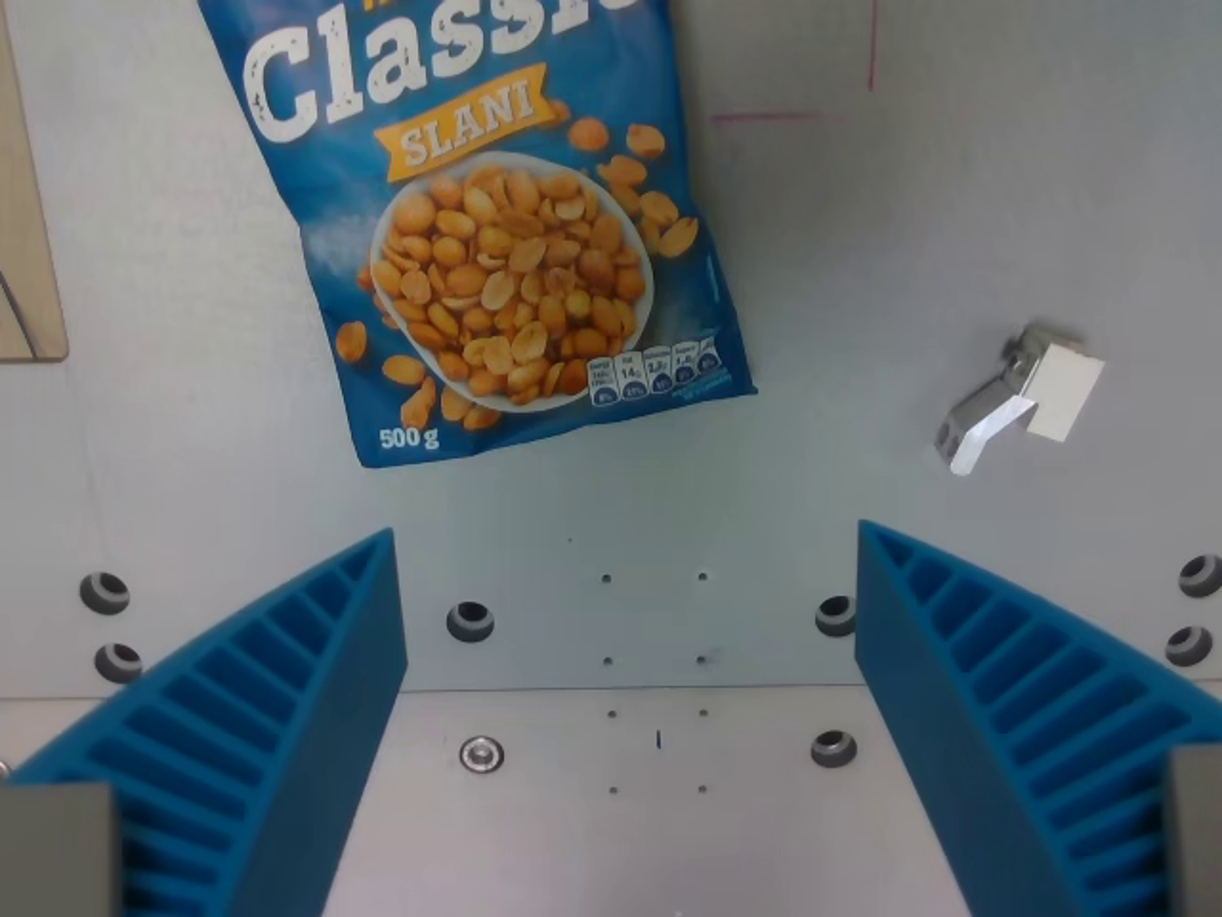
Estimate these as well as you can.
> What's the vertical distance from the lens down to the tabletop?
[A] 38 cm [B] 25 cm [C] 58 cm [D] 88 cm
[A]
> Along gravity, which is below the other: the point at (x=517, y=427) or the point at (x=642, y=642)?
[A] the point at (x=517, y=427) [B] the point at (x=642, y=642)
[B]
